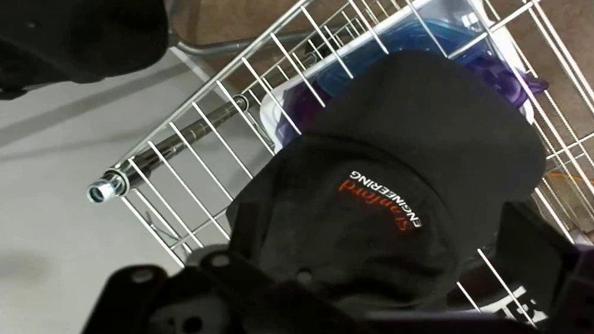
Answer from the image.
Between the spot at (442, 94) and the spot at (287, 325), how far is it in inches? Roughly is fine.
The spot at (287, 325) and the spot at (442, 94) are 10 in apart.

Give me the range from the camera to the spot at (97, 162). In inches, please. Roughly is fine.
Relative to the camera, the spot at (97, 162) sits at a depth of 34 in.

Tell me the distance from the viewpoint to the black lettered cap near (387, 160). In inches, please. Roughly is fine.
The black lettered cap near (387, 160) lies at roughly 12 in from the camera.

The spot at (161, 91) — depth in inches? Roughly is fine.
The spot at (161, 91) has a depth from the camera of 46 in.

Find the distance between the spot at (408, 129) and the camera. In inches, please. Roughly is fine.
Seen from the camera, the spot at (408, 129) lies at a depth of 12 in.

